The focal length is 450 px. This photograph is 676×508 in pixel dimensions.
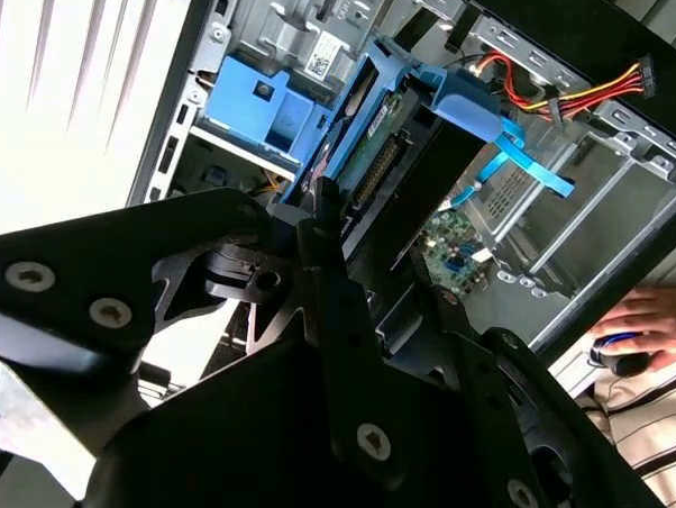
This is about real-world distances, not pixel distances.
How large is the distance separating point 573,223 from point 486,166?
90mm

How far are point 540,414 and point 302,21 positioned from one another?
0.766ft

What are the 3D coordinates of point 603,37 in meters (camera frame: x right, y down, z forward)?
(0.148, -0.120, 0.248)

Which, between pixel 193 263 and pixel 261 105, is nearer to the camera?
pixel 193 263

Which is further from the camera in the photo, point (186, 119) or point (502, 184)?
point (502, 184)

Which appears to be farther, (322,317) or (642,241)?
(642,241)

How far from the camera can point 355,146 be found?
0.524 ft

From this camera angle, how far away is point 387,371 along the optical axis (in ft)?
0.28

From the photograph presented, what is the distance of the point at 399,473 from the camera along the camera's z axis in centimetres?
6.5

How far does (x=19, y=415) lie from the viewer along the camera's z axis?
67 millimetres

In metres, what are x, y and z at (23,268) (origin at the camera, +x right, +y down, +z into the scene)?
(-0.049, 0.002, 0.068)

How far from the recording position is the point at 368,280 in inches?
5.53

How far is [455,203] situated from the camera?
1.357 ft

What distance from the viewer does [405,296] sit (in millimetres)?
134

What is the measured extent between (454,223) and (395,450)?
17.07 inches

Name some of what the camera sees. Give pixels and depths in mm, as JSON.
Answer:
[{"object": "disk", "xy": [363, 162], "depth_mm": 144}, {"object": "blue bracket", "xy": [263, 107], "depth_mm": 265}]

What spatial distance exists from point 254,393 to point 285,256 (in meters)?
0.05

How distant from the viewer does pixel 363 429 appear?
0.07 metres
